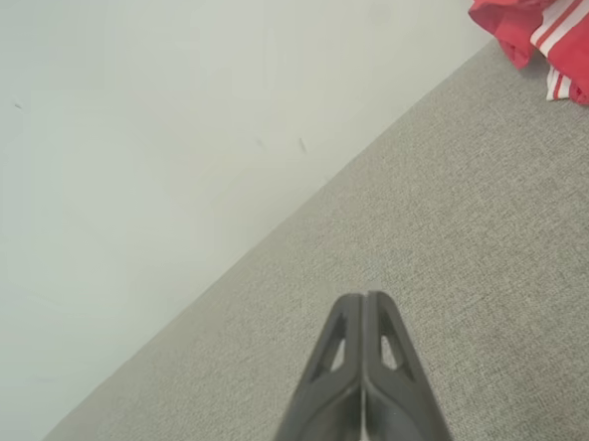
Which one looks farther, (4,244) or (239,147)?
(4,244)

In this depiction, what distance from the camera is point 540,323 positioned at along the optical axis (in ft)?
0.539

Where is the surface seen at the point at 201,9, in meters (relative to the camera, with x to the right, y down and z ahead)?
(-0.090, -0.209, 0.544)

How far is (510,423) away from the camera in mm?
148

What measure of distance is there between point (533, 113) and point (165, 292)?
57.3 centimetres

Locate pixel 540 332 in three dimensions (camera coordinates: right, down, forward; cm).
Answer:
(8.8, 4.0, 16.2)

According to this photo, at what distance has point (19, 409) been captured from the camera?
0.841 meters

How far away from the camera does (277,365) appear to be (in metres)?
0.277

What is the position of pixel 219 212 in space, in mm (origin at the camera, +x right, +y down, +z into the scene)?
(-93, -9, 647)

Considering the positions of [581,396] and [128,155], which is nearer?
[581,396]

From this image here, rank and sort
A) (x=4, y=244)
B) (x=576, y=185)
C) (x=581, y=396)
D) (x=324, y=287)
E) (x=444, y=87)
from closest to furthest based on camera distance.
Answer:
(x=581, y=396)
(x=576, y=185)
(x=324, y=287)
(x=444, y=87)
(x=4, y=244)

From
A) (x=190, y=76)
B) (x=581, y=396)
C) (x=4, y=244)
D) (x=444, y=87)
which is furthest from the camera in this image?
(x=4, y=244)

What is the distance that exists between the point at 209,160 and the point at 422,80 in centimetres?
26.3

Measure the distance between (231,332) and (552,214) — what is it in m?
0.243

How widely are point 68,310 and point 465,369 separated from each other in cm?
68.2

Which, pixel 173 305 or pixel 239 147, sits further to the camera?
pixel 173 305

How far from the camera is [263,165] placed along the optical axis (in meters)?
0.616

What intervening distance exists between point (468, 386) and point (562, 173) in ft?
0.350

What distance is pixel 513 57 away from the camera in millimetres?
286

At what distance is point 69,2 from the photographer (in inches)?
21.75

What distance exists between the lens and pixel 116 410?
44.4 cm

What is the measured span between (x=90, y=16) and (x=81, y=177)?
181 mm

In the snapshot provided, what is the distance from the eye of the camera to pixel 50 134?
61.8cm
